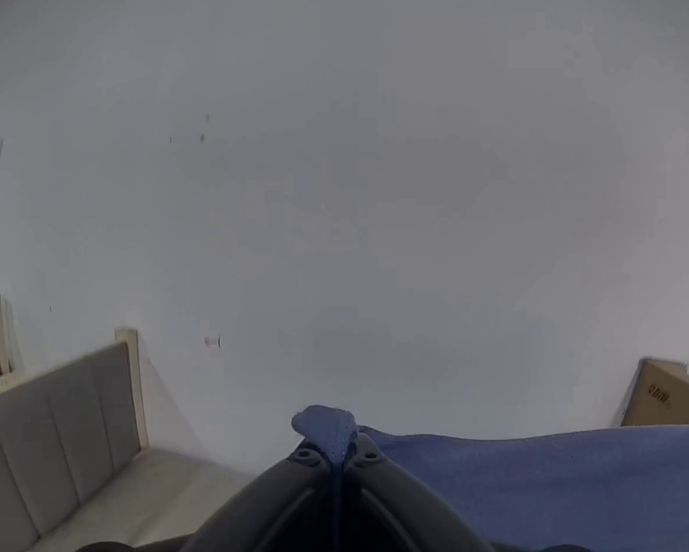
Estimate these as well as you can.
Please compute the straight-line distance between the point at (503, 388) and the point at (228, 160). (Unit: millimetres) Answer in a sentence.
I get 918 millimetres.

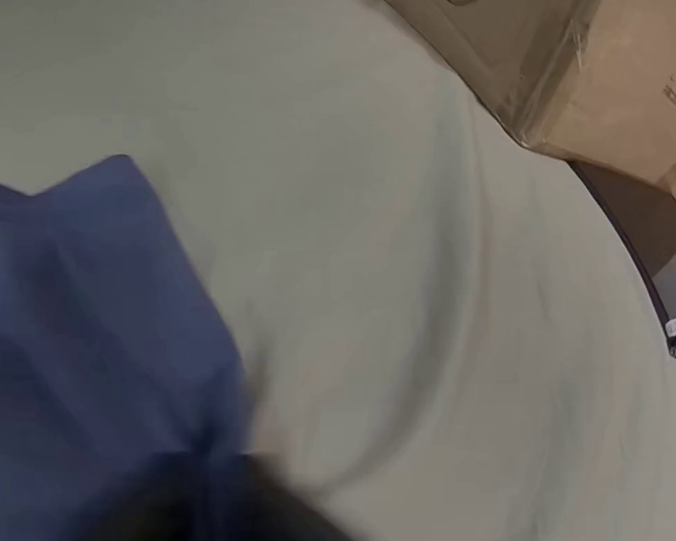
Please compute the straight-line distance between the point at (83, 253) and the point at (53, 92). (Unit: millimetres) Answer in a sentence.
I get 133 millimetres.

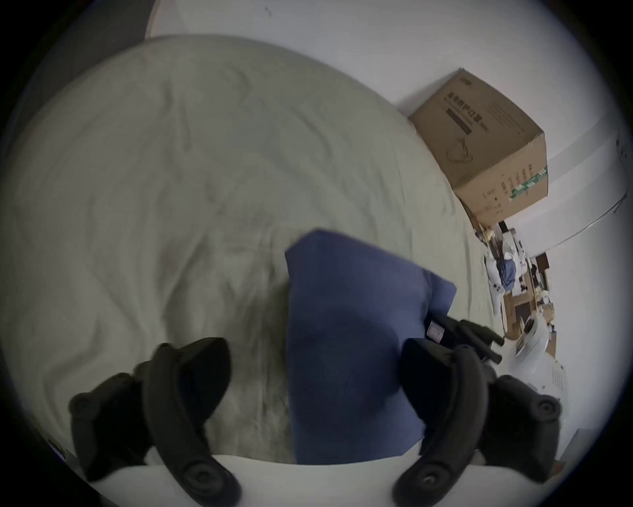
Please compute the straight-line distance between the point at (271, 293) and the point at (465, 254). (Unit: millimetres) Answer in a sentence.
I get 476 millimetres.

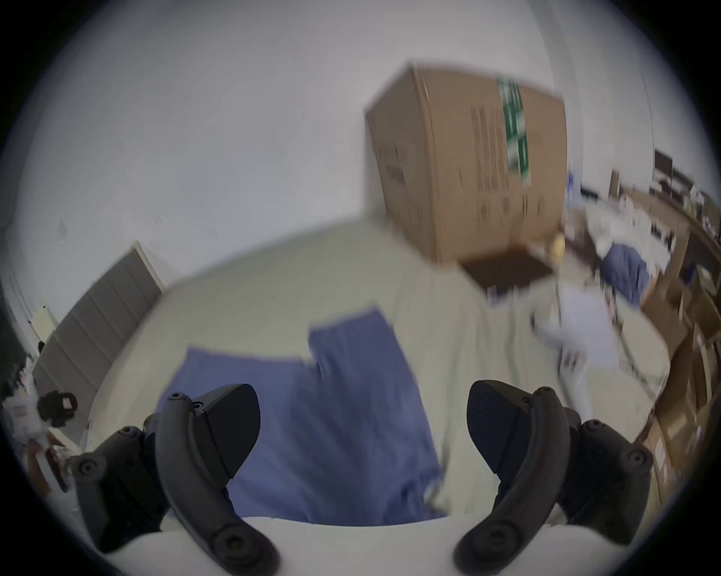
Please compute the straight-line distance between the point at (406, 422) and the point at (423, 403). (Unit: millimetres) Answer in a sentence.
I get 39 millimetres.

